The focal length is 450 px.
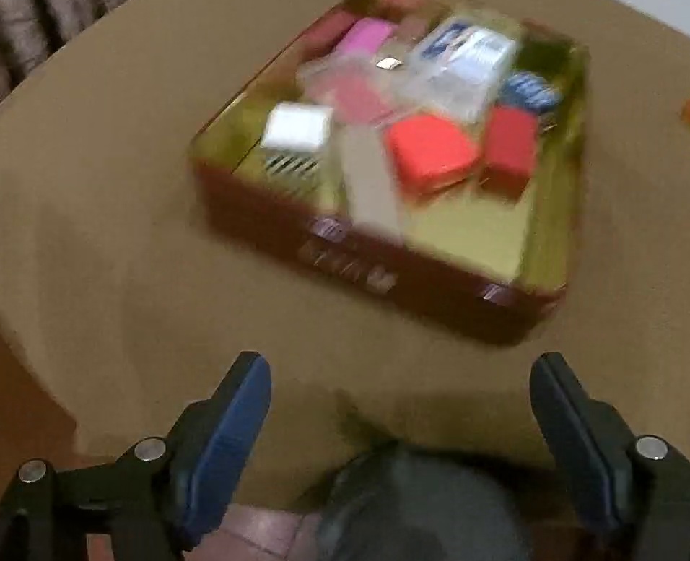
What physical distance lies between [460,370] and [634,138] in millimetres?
248

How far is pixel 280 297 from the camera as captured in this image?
0.711ft

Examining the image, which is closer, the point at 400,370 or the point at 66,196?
the point at 400,370

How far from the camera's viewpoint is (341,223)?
172mm

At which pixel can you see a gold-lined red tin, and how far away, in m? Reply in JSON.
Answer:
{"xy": [375, 268], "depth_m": 0.189}

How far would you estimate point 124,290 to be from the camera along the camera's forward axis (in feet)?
0.726

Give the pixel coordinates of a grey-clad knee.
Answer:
(418, 546)

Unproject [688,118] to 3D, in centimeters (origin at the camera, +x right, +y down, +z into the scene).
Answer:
(31.9, -14.8, 30.3)

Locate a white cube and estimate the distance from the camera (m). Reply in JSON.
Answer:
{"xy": [296, 128], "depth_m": 0.218}

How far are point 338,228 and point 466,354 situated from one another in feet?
0.284

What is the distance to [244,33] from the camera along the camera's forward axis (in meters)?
0.330

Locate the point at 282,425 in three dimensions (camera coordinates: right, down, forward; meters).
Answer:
(-0.029, 0.065, 0.193)

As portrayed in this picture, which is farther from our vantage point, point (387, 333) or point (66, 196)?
point (66, 196)

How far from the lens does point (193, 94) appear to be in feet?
0.945

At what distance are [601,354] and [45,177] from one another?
363mm

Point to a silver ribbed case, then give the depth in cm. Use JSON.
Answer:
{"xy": [369, 185], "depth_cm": 21.3}

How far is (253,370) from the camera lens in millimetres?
101

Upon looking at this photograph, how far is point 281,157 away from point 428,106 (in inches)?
4.14

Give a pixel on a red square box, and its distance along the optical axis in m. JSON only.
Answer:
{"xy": [429, 153], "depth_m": 0.235}

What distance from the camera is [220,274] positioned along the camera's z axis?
0.728 ft

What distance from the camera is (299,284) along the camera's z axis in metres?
0.219
